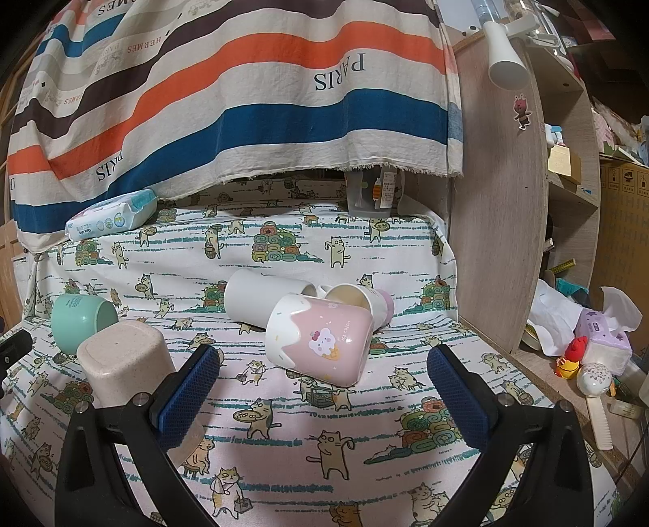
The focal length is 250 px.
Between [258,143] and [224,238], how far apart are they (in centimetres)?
15.3

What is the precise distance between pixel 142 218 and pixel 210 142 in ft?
0.627

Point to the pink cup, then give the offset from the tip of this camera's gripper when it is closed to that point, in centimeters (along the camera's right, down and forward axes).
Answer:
[321, 339], offset (-0.5, 2.2, 8.7)

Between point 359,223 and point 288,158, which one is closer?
point 288,158

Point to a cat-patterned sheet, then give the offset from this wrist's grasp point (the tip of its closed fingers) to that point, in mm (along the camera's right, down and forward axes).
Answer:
(284, 251), offset (-65, -70, 258)

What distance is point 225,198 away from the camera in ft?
1.616

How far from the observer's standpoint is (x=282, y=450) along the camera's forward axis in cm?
16.0

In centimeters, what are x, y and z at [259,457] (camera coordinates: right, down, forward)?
(-5.1, 14.4, 15.2)

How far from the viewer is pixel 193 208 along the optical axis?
1.448ft

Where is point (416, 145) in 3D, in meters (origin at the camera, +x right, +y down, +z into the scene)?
(0.132, -0.185, 0.309)

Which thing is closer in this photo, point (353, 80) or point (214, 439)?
point (214, 439)

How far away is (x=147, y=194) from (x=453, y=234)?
1.945 ft

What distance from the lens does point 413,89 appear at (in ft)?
0.919

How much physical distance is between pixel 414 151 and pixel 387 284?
0.744 feet

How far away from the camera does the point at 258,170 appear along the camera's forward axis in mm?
327

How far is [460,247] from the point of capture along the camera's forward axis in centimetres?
38.4

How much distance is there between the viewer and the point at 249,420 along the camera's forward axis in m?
0.190

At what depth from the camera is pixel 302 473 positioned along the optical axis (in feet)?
0.462

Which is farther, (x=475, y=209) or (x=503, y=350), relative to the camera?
(x=475, y=209)
